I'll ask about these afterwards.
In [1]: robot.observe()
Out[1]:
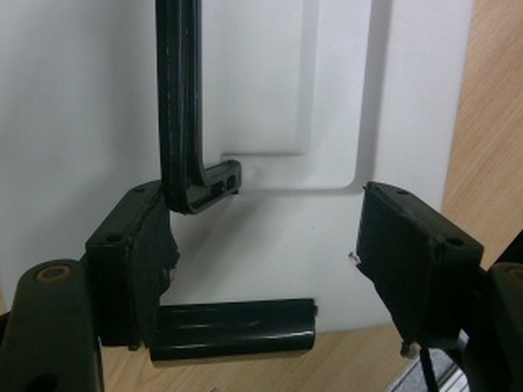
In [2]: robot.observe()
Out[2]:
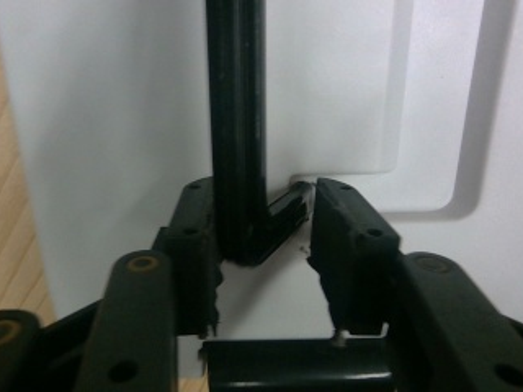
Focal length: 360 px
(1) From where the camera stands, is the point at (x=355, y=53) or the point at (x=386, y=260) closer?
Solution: point at (x=386, y=260)
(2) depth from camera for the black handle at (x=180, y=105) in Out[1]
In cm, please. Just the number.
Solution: 7.4
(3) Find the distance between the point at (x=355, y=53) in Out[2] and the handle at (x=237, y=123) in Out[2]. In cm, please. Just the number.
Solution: 5.7
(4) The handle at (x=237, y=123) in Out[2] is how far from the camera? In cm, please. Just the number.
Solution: 6.4
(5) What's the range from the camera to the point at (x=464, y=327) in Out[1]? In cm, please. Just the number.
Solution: 7.8
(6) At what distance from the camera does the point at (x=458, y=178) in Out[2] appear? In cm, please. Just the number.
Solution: 11.5
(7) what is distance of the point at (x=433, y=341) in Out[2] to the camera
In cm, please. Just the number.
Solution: 5.7
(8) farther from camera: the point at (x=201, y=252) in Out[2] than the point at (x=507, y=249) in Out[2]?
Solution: no
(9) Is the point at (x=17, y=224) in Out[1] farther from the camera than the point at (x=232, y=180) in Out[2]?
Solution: yes
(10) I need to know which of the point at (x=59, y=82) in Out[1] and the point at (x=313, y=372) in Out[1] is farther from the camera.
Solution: point at (x=313, y=372) in Out[1]
